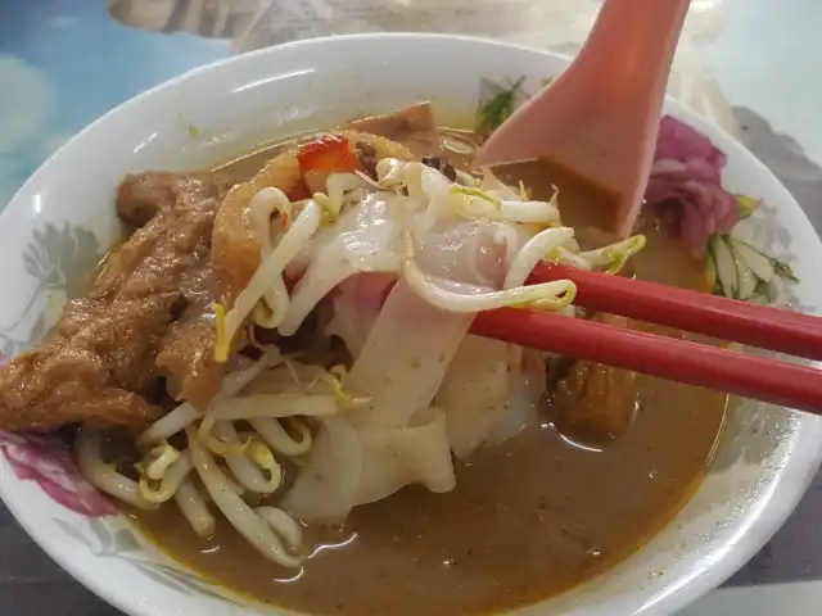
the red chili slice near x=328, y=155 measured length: 1.4 cm
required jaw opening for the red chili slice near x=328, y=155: 0.9 cm
